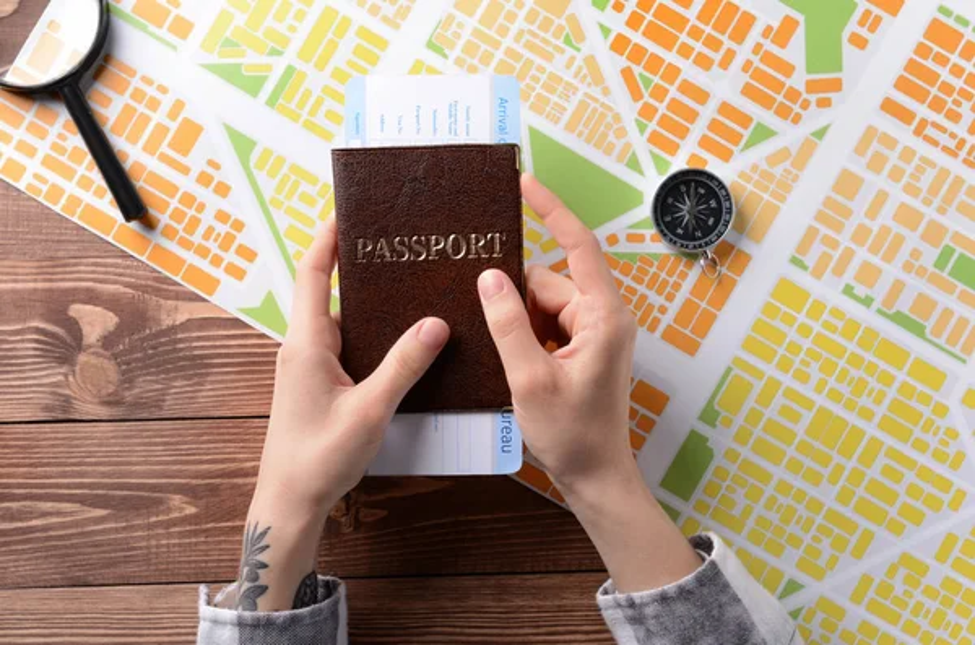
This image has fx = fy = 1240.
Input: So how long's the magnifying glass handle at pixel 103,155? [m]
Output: 0.084
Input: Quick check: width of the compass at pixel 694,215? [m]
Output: 0.046
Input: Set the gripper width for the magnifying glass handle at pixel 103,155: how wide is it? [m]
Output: 0.012
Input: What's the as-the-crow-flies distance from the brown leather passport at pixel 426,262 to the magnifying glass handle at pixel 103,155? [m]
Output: 0.201
